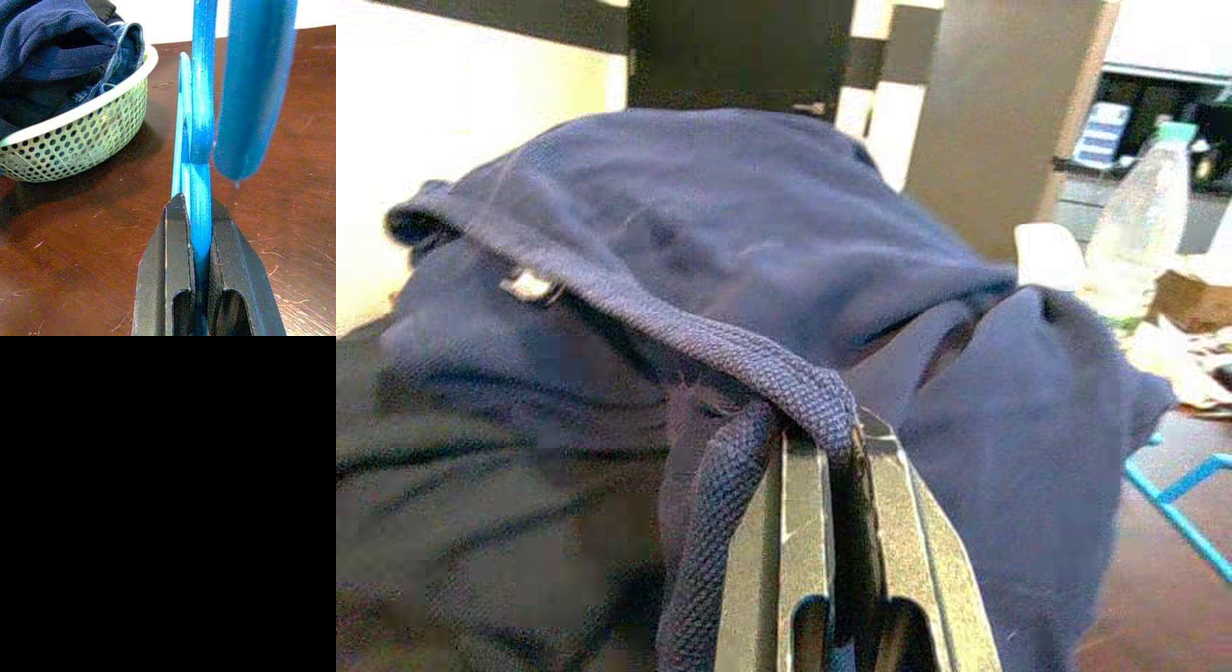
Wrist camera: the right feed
**So how far is the spot at pixel (962, 384) from the ribbed navy hem at (743, 369)?**
9.2 cm

**Which one is deeper in the image, the ribbed navy hem at (743, 369) or the spot at pixel (443, 540)?**
the spot at pixel (443, 540)

**In this image, which is closer: the spot at pixel (665, 230) or the spot at pixel (1103, 483)?**
the spot at pixel (1103, 483)

**Is the spot at pixel (585, 606) in excess of 7 cm from the lens? Yes or no?**
yes

**Of the two, the spot at pixel (962, 384) and the spot at pixel (837, 133), which is closest to the camera?**
the spot at pixel (962, 384)

